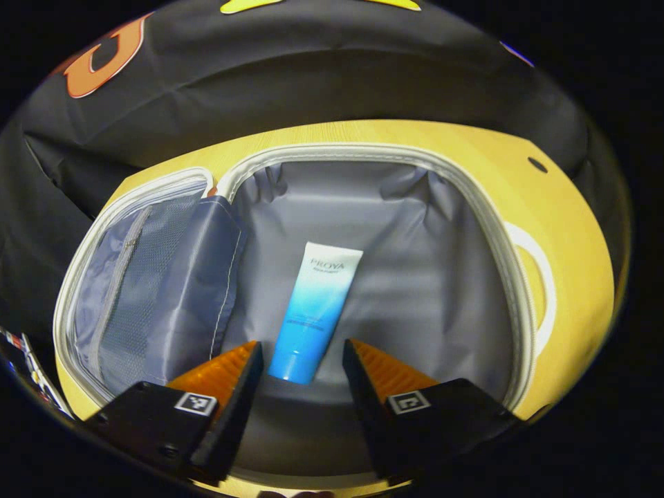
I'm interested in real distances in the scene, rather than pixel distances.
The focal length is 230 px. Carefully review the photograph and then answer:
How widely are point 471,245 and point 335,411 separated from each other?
0.560 ft

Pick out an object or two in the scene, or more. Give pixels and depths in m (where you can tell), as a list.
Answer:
- suitcase (492,228): 0.134 m
- white-and-blue tube (315,310): 0.144 m
- white handle (550,300)
- mesh zip pocket (132,290)

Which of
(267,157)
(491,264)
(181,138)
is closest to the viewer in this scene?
(491,264)

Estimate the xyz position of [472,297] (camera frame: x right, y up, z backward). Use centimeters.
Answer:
(10.6, -3.9, -13.7)

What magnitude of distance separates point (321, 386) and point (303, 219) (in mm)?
168

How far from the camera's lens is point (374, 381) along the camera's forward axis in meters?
0.087

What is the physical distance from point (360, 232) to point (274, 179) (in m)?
0.103

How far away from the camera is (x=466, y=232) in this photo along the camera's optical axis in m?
0.155

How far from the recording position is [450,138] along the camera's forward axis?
1.037ft

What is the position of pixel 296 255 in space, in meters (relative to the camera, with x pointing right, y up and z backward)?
(-0.031, -0.007, -0.192)

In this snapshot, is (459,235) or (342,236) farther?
(342,236)

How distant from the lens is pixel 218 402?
5.9 cm

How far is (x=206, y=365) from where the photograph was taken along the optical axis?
9.1cm

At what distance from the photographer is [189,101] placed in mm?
253

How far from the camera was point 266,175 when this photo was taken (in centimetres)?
19.9

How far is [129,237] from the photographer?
16.8cm

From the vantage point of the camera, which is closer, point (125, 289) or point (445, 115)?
point (125, 289)

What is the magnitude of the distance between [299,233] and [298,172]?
0.069 metres
